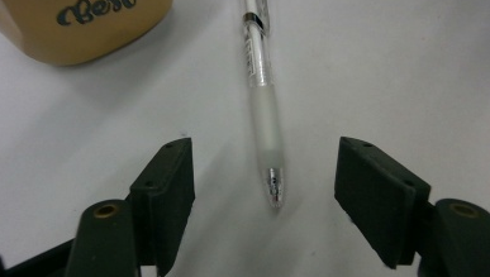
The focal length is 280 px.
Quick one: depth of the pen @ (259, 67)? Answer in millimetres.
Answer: 140 mm.
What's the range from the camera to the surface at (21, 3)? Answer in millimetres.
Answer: 99 mm.
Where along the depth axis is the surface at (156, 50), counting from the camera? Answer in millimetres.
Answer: 145 mm.
